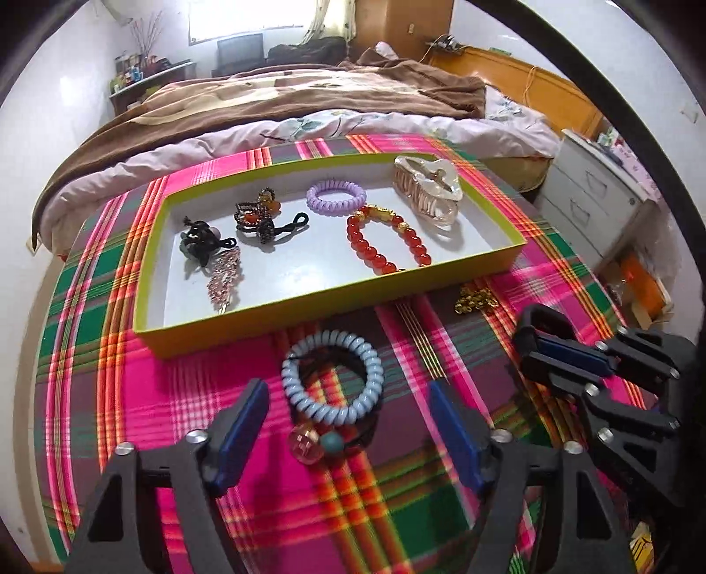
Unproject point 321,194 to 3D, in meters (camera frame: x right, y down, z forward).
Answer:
(-0.027, -0.108, 0.240)

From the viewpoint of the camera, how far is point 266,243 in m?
0.199

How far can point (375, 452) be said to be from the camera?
125 millimetres

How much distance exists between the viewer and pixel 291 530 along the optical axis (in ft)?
0.321

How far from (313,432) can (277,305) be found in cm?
6.6

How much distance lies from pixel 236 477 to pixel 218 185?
0.754 feet

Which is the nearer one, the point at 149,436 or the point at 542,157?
the point at 149,436

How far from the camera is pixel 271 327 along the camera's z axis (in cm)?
15.3

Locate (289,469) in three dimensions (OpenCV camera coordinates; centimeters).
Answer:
(-3.0, 8.0, 11.7)

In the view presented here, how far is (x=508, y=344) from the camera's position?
0.165 m

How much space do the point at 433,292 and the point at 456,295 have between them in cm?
1.8

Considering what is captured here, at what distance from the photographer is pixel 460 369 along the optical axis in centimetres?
15.4

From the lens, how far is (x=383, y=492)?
11.3 centimetres

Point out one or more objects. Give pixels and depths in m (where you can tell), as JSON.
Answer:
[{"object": "teal bead", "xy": [333, 443], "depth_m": 0.117}, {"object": "rhinestone leaf clip", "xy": [225, 278], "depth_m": 0.173}, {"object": "red bead bracelet", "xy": [388, 245]}, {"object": "ornament", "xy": [201, 241], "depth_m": 0.177}, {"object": "purple coil hair tie", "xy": [336, 194]}, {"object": "brown beaded hair tie", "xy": [258, 217]}]

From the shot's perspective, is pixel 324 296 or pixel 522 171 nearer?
pixel 324 296

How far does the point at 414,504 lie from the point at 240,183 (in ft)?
0.892

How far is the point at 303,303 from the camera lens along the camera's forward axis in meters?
0.142

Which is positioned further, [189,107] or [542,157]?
[542,157]
